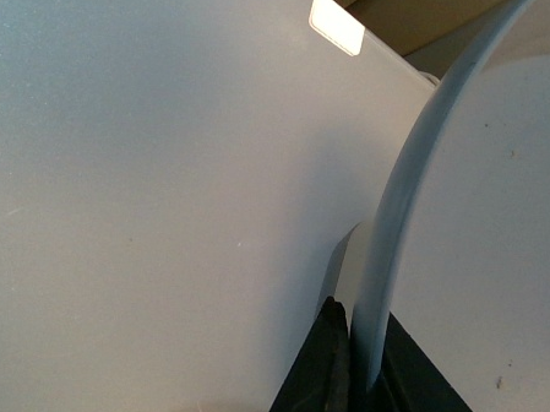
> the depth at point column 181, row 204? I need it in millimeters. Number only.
408
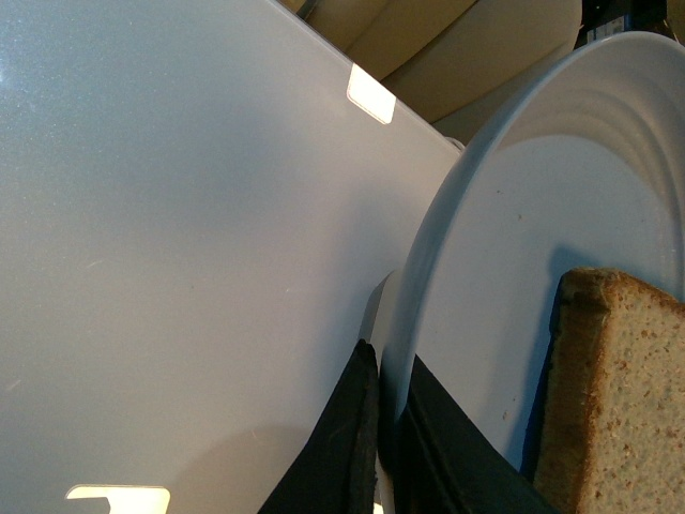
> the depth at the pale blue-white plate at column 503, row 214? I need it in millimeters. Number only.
129
